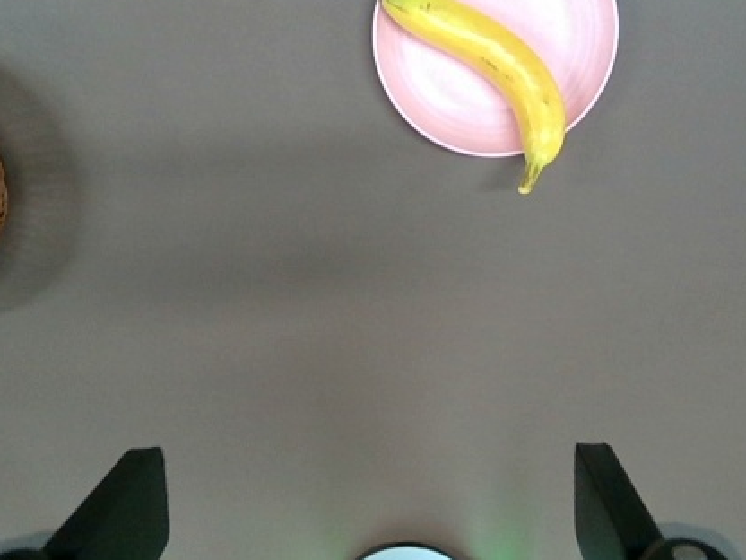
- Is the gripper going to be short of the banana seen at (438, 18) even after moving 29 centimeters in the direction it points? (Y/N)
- Y
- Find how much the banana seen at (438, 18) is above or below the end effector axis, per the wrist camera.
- Up: 16.0 centimeters
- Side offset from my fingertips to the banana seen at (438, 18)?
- Right: 3.1 centimeters
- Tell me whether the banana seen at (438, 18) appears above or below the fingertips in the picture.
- Above
